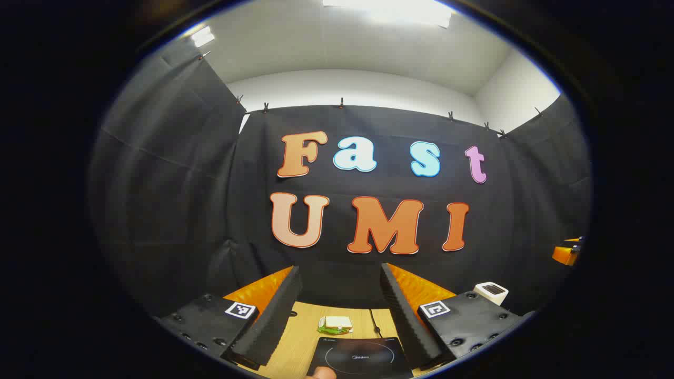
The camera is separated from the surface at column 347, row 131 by 93.5 cm.
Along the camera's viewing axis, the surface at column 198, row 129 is 59.0 cm out.
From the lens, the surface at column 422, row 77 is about 191.6 cm away.
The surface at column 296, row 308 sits 63.5 cm from the camera.
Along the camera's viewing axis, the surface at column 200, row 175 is 62.5 cm out.
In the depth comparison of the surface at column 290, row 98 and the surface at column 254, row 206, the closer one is the surface at column 254, row 206.
